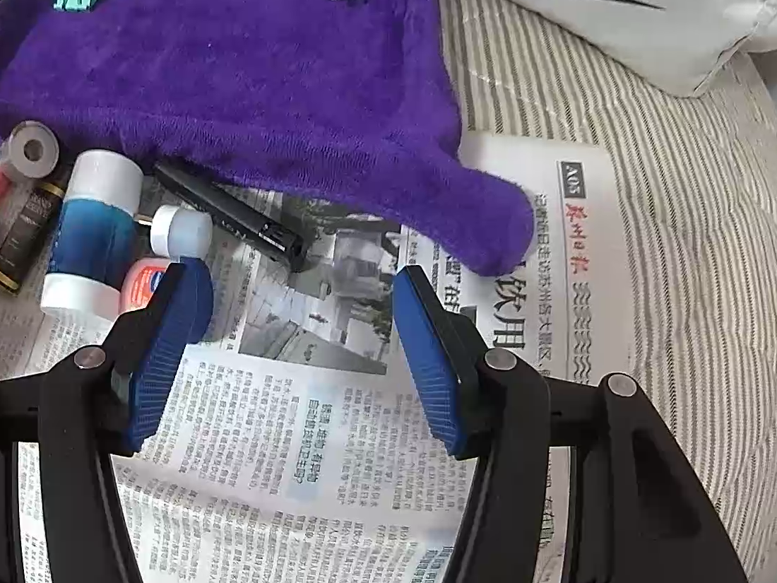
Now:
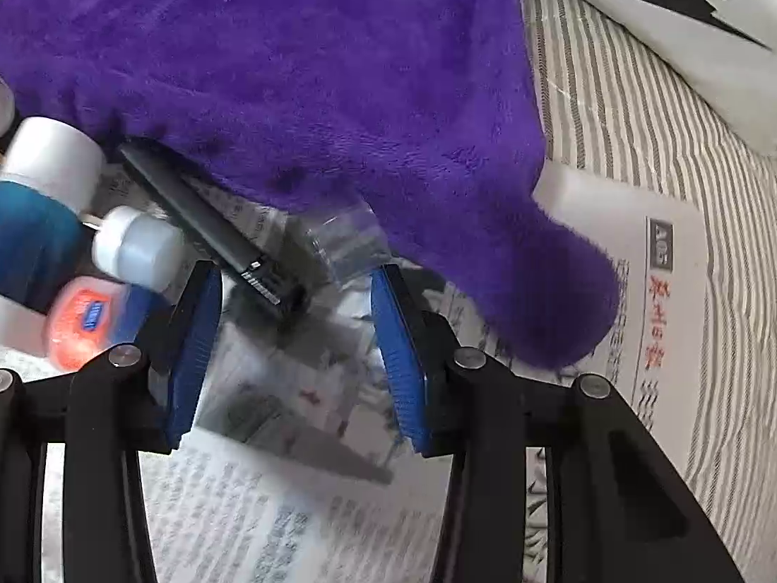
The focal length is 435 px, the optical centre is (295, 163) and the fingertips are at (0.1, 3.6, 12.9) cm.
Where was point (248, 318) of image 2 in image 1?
[266, 268]
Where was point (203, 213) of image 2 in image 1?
[224, 200]
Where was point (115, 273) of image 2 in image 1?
[167, 252]
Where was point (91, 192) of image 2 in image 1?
[138, 199]
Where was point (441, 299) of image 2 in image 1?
[400, 238]
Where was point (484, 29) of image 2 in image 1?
[409, 42]
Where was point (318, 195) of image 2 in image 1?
[302, 178]
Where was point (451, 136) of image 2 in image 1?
[391, 126]
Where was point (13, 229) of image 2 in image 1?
[86, 232]
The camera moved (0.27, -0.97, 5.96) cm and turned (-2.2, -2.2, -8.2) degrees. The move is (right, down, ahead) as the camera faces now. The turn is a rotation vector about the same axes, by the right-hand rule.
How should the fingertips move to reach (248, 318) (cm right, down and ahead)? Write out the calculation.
In image 1: (266, 268)
Lens distortion: small
Corrected for the turn = (266, 268) rotated by (2.2, 2.2, 8.2) degrees = (270, 246)
Parallax in y = 246 − 318 = -72 px
Pixels from centre = 246 − 163 = 83 px
Depth = (focal length × move down − pixels from centre × move ahead) ÷ parallax = (435 × (-0.97) − 83 × 5.96) ÷ (-72) = (-421.95 − 494.68) ÷ (-72) = -916.63 ÷ (-72) = 12.7 cm
Right of the camera ≈ -1.4 cm
Down from the camera ≈ 4.8 cm
Offset = (right, down, depth) − fingertips = (-1.4, 4.8, 12.7) − (0.1, 3.6, 12.9) = (-1.5, 1.2, -0.2) cm
Would the fingertips close on that exact spot? maybe
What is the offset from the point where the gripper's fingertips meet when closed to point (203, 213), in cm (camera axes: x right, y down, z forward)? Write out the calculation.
In image 1: (224, 200)
Lens distortion: small
Corrected for the turn = (224, 200) rotated by (2.2, 2.2, 8.2) degrees = (238, 174)
Parallax in y = 174 − 213 = -39 px
Pixels from centre = 174 − 163 = 11 px
Depth = (focal length × move down − pixels from centre × move ahead) ÷ parallax = (435 × (-0.97) − 11 × 5.96) ÷ (-39) = (-421.95 − 65.56) ÷ (-39) = -487.51 ÷ (-39) = 12.5 cm
Right of the camera = (x − centre x) × depth ÷ focal length = (203 − 295) × 12.5 ÷ 435 = -2.6 cm
Down from the camera = (y − centre y) × depth ÷ focal length = (213 − 163) × 12.5 ÷ 435 = 1.4 cm
Offset = (right, down, depth) − fingertips = (-2.6, 1.4, 12.5) − (0.1, 3.6, 12.9) = (-2.7, -2.2, -0.4) cm
Would the fingertips close on that exact spot? no
